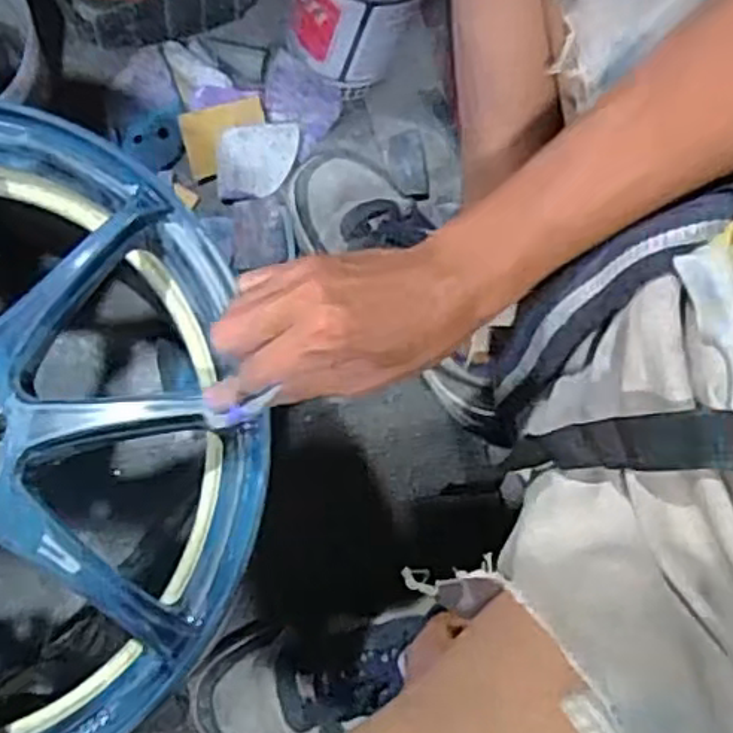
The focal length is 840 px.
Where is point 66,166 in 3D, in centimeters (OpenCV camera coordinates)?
(-19.6, -12.8, 52.9)

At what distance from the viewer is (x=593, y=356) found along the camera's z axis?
436 millimetres

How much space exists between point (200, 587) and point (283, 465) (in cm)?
21.8

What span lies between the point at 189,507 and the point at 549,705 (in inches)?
15.75

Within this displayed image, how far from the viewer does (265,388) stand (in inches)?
17.36

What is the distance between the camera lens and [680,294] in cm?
38.0

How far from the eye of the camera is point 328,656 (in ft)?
1.916

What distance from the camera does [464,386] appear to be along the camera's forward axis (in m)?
0.664

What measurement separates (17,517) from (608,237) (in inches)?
13.76

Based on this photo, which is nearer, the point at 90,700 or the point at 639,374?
the point at 639,374

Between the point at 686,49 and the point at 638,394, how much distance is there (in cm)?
14.7

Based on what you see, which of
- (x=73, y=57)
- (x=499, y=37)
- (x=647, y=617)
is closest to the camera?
(x=647, y=617)

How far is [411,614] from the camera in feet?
1.912

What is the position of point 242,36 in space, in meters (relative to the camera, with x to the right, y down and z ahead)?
(-0.118, -0.294, 0.772)

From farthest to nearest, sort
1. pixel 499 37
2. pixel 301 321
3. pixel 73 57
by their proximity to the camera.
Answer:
pixel 73 57 → pixel 499 37 → pixel 301 321

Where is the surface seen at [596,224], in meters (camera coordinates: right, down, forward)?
(0.105, -0.065, 0.424)

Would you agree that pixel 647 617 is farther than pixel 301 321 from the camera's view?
No

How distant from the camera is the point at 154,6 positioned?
70.7cm

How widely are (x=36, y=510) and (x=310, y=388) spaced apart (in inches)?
6.89

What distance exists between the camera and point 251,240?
72.8cm

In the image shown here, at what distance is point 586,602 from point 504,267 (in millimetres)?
167

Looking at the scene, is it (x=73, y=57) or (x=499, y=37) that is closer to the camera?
(x=499, y=37)

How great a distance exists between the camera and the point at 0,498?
0.459 m
